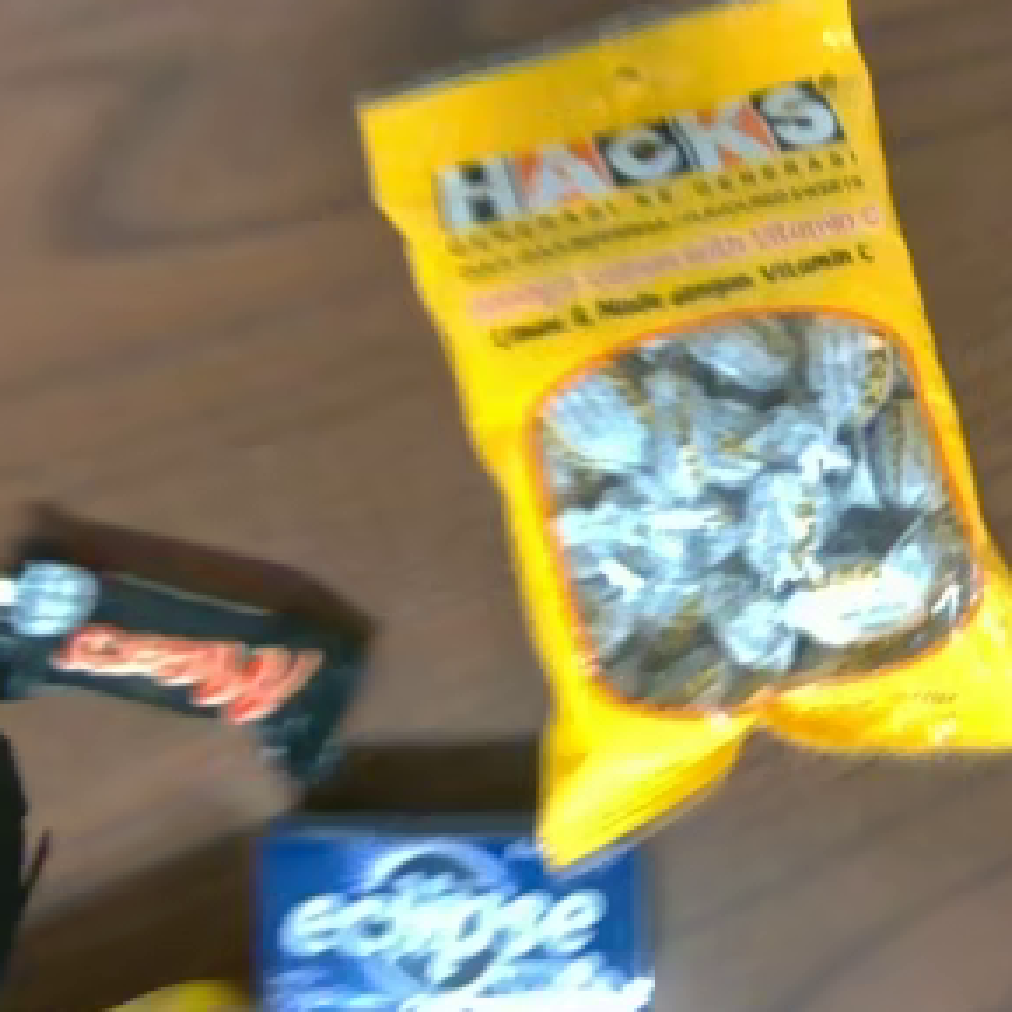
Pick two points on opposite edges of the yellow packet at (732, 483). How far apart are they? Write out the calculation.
Actual size ≈ 16.2 cm
Edges: (616, 26), (798, 739)
Size in the image = √((798 − 616)² + (739 − 26)²) = 736 px
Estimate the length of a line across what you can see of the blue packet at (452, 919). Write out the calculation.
Actual size ≈ 7.8 cm
Edges: (257, 919), (646, 919)
Size in the image = 646 − 257 = 389 px
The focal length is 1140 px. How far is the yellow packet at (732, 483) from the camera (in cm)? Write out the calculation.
Distance from the camera = focal length × actual size ÷ size in the image = 1140 × 16.2 ÷ 736 = 25.1 cm
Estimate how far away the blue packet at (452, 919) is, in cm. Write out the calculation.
Distance from the camera = focal length × actual size ÷ size in the image = 1140 × 7.8 ÷ 389 = 22.9 cm
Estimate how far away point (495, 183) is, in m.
0.25
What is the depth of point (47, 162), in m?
0.28
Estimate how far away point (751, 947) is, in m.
0.24
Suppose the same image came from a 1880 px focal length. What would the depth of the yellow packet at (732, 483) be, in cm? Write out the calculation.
Distance from the camera = focal length × actual size ÷ size in the image = 1880 × 16.2 ÷ 736 = 41.4 cm
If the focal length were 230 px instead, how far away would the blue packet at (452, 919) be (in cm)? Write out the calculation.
Distance from the camera = focal length × actual size ÷ size in the image = 230 × 7.8 ÷ 389 = 4.6 cm
